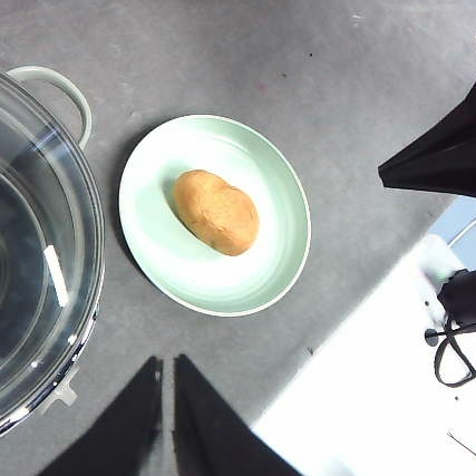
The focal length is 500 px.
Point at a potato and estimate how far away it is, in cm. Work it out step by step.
Pixel: (216, 210)
Endpoints: (174, 186), (255, 237)
Apparent span = √((255 − 174)² + (237 − 186)²) = 96 px
True span ≈ 9.1 cm
Distance from the camera = focal length × true span / apparent span = 500 × 9.1 / 96 = 47.4 cm
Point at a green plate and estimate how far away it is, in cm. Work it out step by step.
Pixel: (211, 282)
Endpoints: (141, 141), (288, 289)
Apparent span = √((288 − 141)² + (289 − 141)²) = 209 px
True span ≈ 20.3 cm
Distance from the camera = focal length × true span / apparent span = 500 × 20.3 / 209 = 48.6 cm
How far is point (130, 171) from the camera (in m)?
0.478
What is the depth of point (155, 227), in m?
0.490
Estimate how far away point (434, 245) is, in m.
0.606
